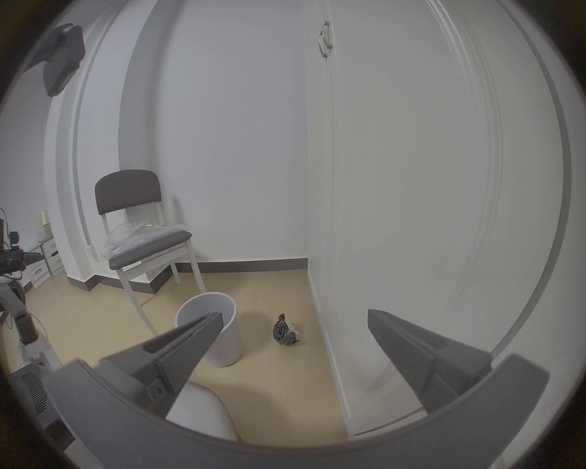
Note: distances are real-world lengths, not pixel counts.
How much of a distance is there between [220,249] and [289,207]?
0.572m

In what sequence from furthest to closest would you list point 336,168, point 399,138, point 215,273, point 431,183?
point 215,273 → point 336,168 → point 399,138 → point 431,183

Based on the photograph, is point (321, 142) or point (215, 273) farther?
point (215, 273)

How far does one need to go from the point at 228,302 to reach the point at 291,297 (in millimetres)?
423

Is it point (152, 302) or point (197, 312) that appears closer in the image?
point (197, 312)

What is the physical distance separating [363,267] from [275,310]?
67.4 cm

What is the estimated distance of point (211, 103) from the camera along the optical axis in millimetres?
725

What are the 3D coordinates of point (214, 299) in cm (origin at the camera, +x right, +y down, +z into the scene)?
(-31.4, 26.2, 57.4)

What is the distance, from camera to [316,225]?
1.992 feet

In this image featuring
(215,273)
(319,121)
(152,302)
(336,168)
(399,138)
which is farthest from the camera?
(215,273)

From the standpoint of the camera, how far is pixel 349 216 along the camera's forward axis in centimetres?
30.9

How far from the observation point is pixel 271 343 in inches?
23.68

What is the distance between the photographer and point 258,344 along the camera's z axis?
1.947 ft

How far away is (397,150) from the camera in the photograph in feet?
0.493

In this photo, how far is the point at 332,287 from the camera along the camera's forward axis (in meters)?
0.437

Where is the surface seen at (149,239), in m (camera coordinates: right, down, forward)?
(-0.594, 0.020, 0.519)

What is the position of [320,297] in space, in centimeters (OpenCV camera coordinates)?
(11.2, 25.1, 59.8)

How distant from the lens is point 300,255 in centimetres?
112.6

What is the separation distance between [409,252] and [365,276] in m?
0.113

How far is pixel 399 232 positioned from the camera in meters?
0.166

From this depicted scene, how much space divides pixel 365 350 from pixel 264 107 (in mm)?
1139

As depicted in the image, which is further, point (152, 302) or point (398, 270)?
point (152, 302)

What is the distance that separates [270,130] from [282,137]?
8.1 cm
